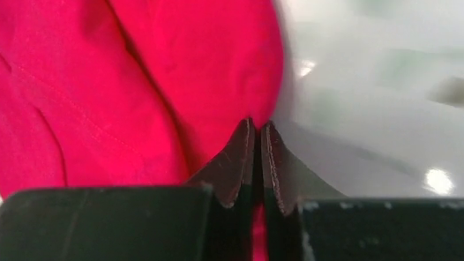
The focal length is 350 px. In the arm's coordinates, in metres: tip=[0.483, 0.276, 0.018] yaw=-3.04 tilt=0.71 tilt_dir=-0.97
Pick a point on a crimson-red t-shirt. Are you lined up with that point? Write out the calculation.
Crimson-red t-shirt: at (130, 27)
Spot straight below the gripper: (259, 127)
Error right in the image ≈ -0.066 m
Error up in the image ≈ 0.041 m
Image right, in the arm's axes = (cos(yaw), sin(yaw)) = (cos(-3.04), sin(-3.04)) = (-0.995, -0.101)
Image up, in the arm's axes = (-sin(yaw), cos(yaw)) = (0.101, -0.995)
Move = error right × image right + error up × image up = -0.066 × (-0.995, -0.101) + 0.041 × (0.101, -0.995) = (0.070, -0.034) m
Goal = tip + move = (0.483, 0.276) + (0.070, -0.034) = (0.553, 0.242) m
Distance to move = √(0.070² + (-0.034)²) = 0.078 m
Lined up (within 0.02 m)? 0.078 ≥ 0.02, so no
